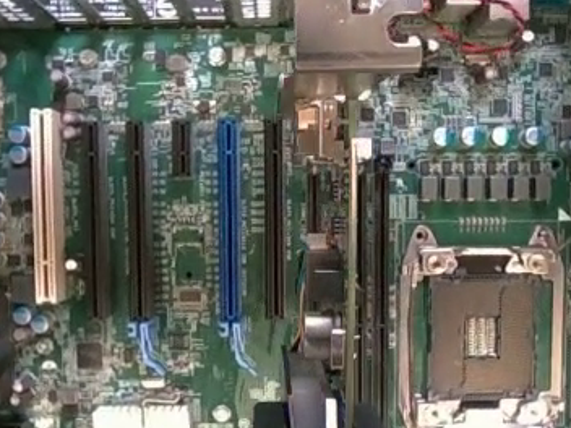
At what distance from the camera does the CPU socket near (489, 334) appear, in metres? Around 0.295 metres.
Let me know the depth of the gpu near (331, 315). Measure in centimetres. 15.3 centimetres or so.
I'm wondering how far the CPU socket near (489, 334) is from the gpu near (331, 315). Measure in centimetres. It comes to 16.7 centimetres.
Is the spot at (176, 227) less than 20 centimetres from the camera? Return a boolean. false
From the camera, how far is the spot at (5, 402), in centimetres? It's about 28.7 centimetres away.
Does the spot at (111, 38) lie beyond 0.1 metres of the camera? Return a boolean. true
